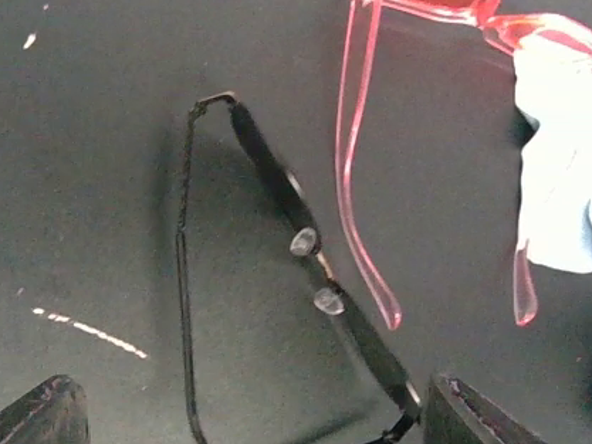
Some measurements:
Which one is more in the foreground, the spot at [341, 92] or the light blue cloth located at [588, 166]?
The spot at [341, 92] is closer.
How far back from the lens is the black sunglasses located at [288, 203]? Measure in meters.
Depth: 0.222 m.
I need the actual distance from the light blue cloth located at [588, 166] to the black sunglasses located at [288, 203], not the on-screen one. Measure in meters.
Estimated: 0.203 m.
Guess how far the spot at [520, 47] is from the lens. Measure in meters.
Estimated at 0.305 m.
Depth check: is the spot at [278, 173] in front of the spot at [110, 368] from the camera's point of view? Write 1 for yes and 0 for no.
0
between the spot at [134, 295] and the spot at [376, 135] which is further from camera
The spot at [376, 135] is more distant.
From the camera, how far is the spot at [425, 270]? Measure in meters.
0.263 m from the camera.
